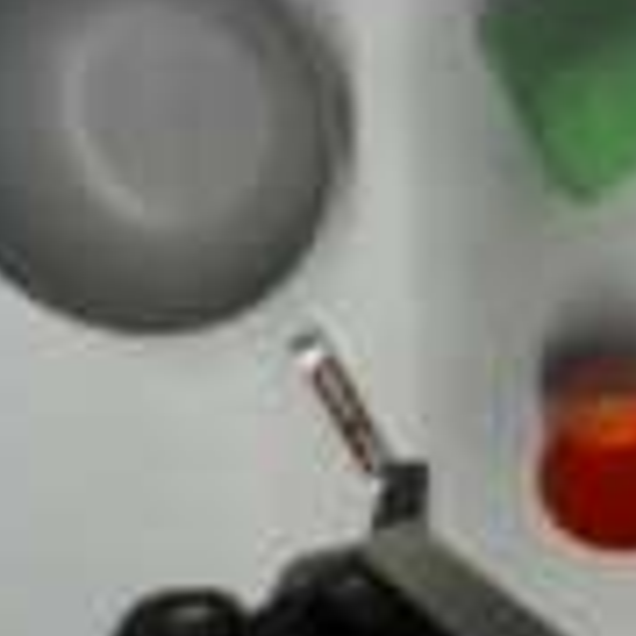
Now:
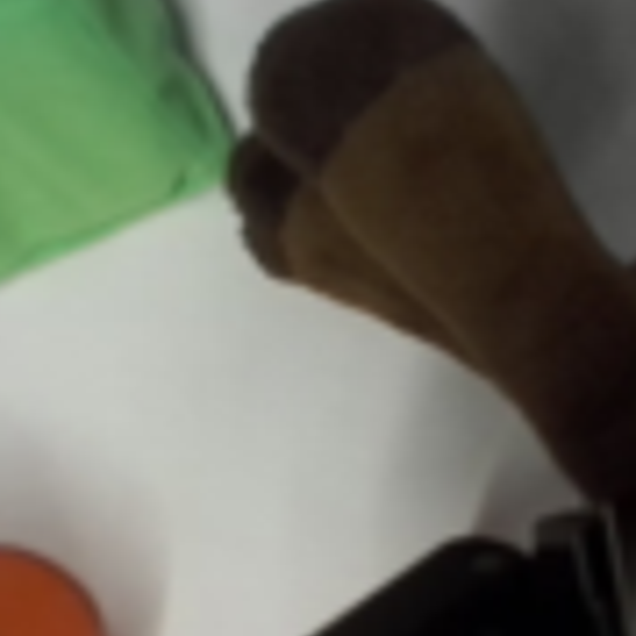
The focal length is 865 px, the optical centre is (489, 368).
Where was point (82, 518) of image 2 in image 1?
out of view
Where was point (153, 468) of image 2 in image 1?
out of view
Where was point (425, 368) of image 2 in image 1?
out of view
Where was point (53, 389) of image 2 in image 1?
[631, 248]
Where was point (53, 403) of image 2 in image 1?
[632, 256]
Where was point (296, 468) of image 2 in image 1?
out of view
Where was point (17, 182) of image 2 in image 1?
[635, 138]
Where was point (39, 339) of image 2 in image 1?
[623, 222]
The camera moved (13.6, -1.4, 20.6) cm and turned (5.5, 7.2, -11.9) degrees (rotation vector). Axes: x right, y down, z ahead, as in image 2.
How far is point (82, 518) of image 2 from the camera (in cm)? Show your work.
Match in image 1: out of view, so can't triangulate
Depth by eye: about 23.5 cm
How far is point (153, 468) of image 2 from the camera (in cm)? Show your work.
Match in image 1: out of view, so can't triangulate
Depth by eye: about 23.2 cm
